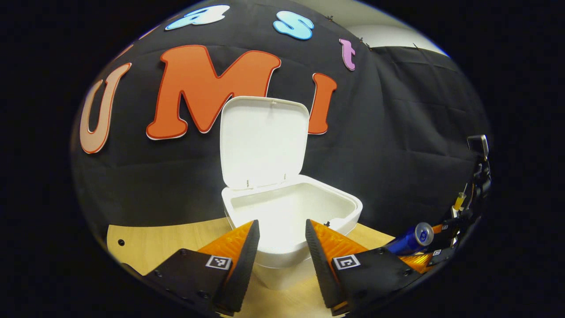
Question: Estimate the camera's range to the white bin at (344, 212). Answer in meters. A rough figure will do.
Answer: Approximately 0.24 meters.

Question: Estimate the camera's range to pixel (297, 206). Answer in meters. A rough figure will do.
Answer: Approximately 0.35 meters.

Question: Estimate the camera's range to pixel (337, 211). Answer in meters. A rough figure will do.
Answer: Approximately 0.25 meters.

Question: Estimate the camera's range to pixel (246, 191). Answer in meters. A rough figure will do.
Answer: Approximately 0.27 meters.

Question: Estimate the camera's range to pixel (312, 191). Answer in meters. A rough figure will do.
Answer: Approximately 0.31 meters.

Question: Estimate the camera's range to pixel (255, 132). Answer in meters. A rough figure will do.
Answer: Approximately 0.26 meters.

